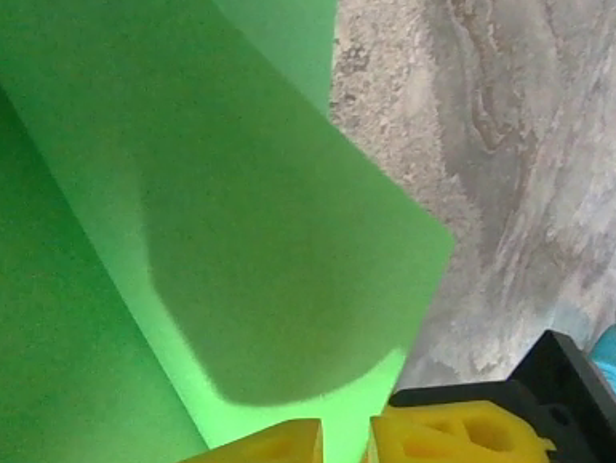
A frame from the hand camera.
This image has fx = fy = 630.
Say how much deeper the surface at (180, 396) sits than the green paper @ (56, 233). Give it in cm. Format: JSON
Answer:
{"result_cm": 2.5}
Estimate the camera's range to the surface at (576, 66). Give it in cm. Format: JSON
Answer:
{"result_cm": 23.7}
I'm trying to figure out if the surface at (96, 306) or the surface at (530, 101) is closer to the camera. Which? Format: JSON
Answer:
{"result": "surface at (96, 306)"}
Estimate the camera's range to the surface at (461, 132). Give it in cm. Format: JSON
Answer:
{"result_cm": 17.2}
